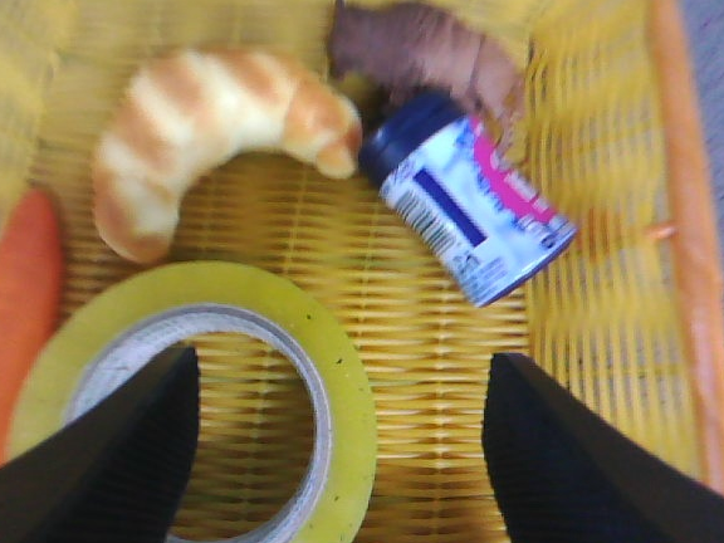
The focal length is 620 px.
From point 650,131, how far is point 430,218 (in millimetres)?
88

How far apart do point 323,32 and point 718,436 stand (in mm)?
219

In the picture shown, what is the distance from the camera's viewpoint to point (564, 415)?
0.298ft

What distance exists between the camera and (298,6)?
0.28m

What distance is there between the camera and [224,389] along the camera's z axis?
0.815 feet

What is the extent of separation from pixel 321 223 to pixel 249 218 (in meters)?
0.03

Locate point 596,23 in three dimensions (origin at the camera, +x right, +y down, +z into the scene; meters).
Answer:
(0.100, -0.106, 0.265)

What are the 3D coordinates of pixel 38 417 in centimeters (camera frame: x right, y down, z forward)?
(-9.8, 4.4, 18.8)

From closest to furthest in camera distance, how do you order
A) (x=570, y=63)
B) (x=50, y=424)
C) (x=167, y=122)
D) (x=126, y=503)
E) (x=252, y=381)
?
(x=126, y=503) → (x=50, y=424) → (x=167, y=122) → (x=252, y=381) → (x=570, y=63)

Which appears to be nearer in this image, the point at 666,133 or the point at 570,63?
the point at 666,133

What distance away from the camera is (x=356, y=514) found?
7.61 inches

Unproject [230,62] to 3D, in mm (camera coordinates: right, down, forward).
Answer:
(-51, -81, 237)

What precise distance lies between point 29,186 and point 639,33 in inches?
9.87

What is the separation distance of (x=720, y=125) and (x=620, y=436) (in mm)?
271

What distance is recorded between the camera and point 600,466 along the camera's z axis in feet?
0.26

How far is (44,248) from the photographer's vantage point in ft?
0.76

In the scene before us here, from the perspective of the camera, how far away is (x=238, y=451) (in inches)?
9.61

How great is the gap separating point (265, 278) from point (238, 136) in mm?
66

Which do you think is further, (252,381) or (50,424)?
(252,381)

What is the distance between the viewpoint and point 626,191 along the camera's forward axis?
9.37 inches

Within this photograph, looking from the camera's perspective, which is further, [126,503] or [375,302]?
[375,302]

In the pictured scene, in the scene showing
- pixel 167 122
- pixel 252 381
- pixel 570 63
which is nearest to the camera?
pixel 167 122

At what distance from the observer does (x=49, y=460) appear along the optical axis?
0.07 m
